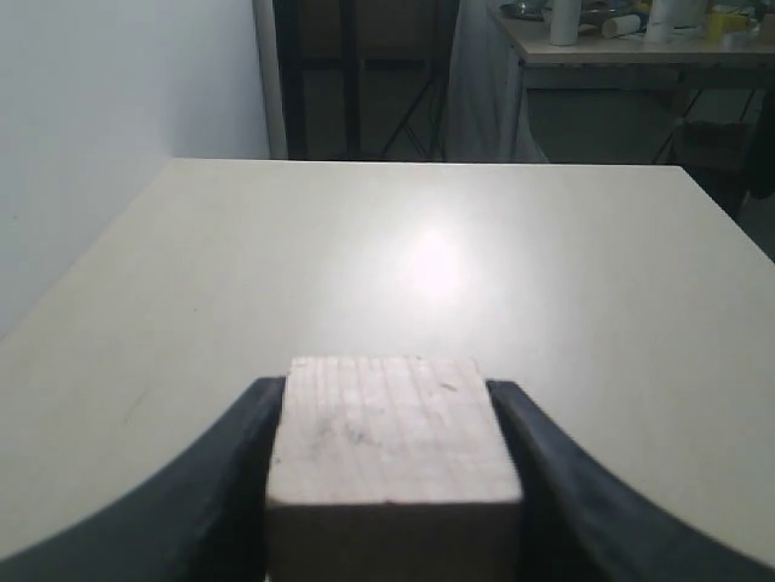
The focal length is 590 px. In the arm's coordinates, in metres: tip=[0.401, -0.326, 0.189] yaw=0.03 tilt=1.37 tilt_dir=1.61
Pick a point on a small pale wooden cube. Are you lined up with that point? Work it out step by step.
Small pale wooden cube: at (394, 484)
Spot straight below the gripper: (393, 423)
Gap right in the image ≈ -0.001 m
Gap up in the image ≈ -0.031 m
Image right, in the arm's axes = (cos(yaw), sin(yaw)) = (cos(0.03), sin(0.03)) = (1.000, 0.030)
Image up, in the arm's axes = (-sin(yaw), cos(yaw)) = (-0.030, 1.000)
Move = gap right · image right + gap up · image up = -0.001 · (1.000, 0.030) + (-0.031) · (-0.030, 1.000) = (0.000, -0.031) m
Goal = tip + move = (0.401, -0.326) + (0.000, -0.031) = (0.401, -0.357) m
Distance to move = √(0.000² + (-0.031)²) = 0.031 m
Lined up (within 0.02 m)? 0.031 ≥ 0.02, so no
